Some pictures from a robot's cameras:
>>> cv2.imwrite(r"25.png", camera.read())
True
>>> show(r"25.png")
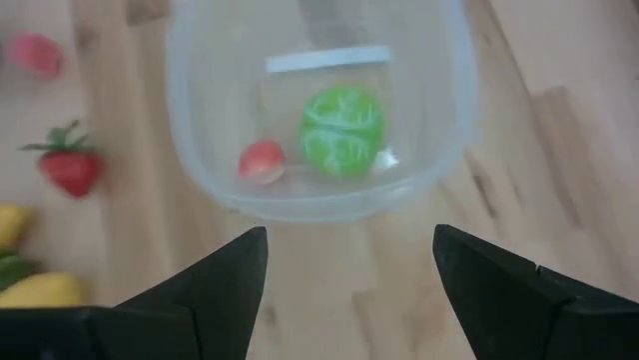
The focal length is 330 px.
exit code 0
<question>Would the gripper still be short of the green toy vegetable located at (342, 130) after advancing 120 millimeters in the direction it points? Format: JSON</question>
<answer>{"result": false}</answer>
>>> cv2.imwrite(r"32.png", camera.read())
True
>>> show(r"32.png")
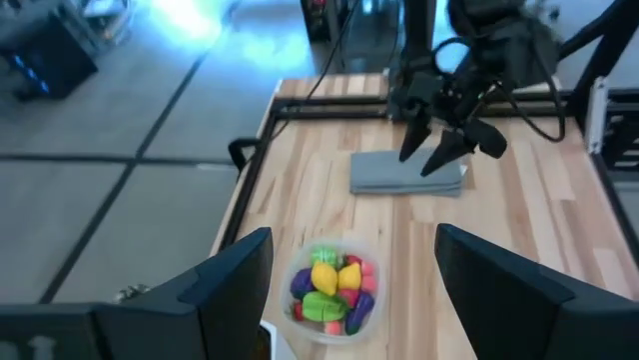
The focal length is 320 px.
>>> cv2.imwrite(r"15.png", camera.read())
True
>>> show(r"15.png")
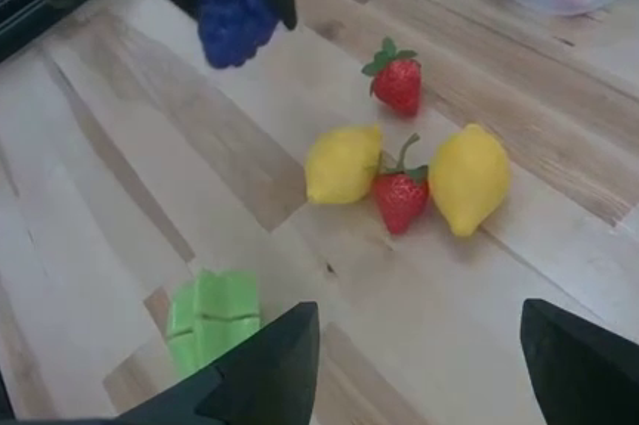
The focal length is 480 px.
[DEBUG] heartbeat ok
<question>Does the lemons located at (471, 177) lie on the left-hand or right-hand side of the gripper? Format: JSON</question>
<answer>{"result": "right"}</answer>
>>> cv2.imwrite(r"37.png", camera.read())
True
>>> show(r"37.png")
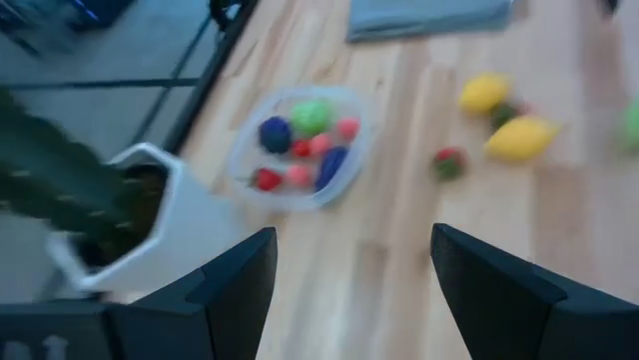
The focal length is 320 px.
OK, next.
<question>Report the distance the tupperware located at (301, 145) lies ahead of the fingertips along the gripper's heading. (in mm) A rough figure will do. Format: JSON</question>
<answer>{"result_mm": 312}</answer>
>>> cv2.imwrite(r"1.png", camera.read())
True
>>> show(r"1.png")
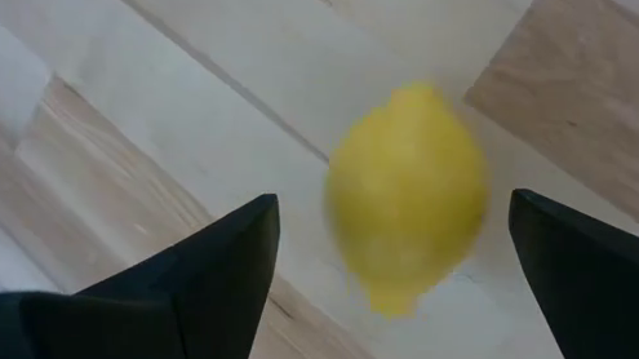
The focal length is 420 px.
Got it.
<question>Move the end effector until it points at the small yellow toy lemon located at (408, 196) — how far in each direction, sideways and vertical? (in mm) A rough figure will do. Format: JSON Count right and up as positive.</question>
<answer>{"right_mm": 4, "up_mm": 3}</answer>
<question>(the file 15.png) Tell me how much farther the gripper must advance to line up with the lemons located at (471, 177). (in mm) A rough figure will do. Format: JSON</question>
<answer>{"result_mm": 142}</answer>
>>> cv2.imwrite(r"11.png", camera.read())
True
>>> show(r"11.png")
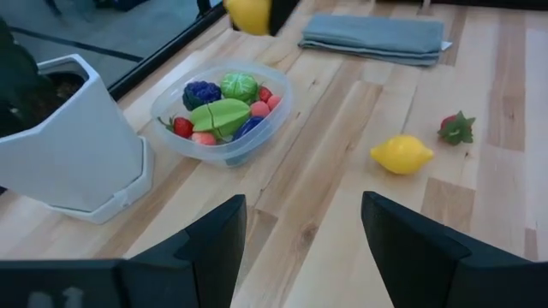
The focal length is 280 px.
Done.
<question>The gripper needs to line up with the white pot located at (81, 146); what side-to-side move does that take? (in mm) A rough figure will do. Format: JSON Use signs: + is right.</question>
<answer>{"right_mm": -193}</answer>
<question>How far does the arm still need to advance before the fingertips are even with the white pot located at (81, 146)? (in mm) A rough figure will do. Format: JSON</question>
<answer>{"result_mm": 147}</answer>
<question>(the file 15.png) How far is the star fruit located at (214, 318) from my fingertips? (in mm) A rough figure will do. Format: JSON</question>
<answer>{"result_mm": 161}</answer>
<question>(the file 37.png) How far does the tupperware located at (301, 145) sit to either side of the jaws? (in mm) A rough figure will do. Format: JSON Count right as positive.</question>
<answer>{"right_mm": -39}</answer>
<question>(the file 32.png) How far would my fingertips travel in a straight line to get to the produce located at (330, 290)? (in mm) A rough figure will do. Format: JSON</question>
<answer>{"result_mm": 445}</answer>
